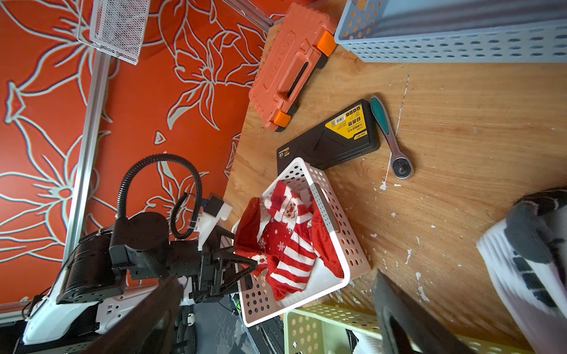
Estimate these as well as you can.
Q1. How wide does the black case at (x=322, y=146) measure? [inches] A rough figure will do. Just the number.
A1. 4

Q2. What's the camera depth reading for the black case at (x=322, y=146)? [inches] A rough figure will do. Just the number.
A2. 16

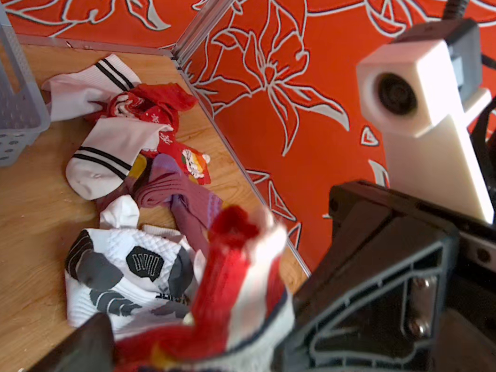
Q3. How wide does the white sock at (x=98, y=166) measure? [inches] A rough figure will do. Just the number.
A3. 3

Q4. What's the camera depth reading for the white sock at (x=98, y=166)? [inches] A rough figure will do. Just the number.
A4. 16

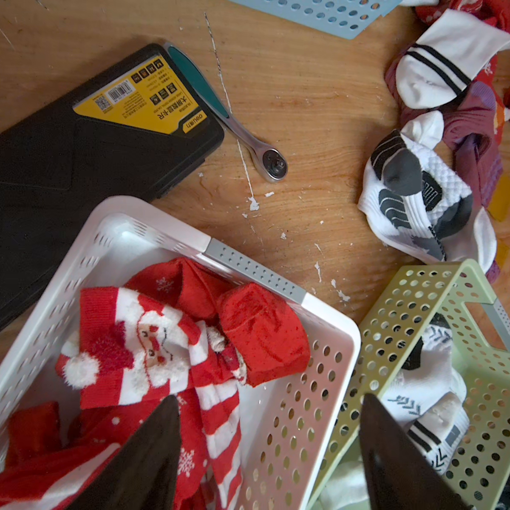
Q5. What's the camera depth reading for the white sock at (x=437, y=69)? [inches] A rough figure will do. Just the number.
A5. 13

